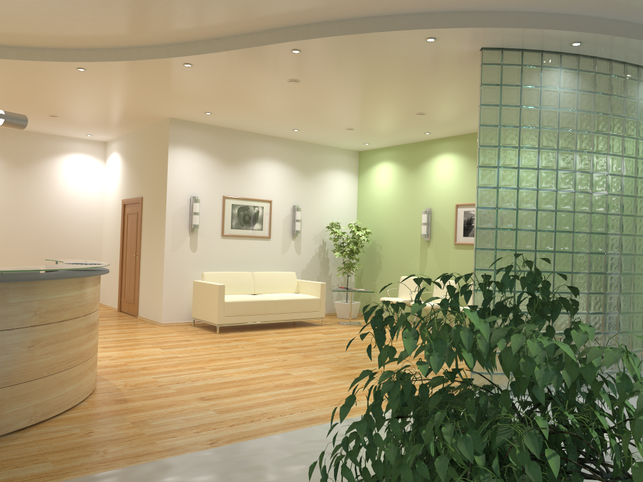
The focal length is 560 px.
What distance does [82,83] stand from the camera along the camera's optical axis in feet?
23.4

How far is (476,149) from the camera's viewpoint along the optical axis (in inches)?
363

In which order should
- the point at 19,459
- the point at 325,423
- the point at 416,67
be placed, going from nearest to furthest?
the point at 19,459, the point at 325,423, the point at 416,67

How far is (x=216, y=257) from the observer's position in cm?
949

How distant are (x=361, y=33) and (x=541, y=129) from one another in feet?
6.48

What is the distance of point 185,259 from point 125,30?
425 centimetres

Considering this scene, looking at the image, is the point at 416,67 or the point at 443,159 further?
the point at 443,159

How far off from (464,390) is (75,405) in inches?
181

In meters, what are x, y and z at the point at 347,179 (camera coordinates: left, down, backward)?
(-0.53, -1.24, -11.30)

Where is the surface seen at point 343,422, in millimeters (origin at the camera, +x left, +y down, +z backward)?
(-169, 1422, -4357)

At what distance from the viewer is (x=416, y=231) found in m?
10.2

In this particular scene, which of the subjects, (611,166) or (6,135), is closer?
(611,166)

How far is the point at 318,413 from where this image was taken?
4562mm

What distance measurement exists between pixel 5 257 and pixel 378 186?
716 cm

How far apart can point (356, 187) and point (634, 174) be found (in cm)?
626

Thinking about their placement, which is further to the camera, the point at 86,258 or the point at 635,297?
the point at 86,258

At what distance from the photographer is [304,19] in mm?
5244

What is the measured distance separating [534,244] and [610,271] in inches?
35.7

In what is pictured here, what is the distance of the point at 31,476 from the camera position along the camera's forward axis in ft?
10.5

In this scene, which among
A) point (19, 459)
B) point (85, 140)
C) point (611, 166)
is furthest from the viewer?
point (85, 140)

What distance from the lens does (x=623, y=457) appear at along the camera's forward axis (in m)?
0.58

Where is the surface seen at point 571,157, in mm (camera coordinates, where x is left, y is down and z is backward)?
(-2452, -823, -5470)

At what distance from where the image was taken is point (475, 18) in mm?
4916
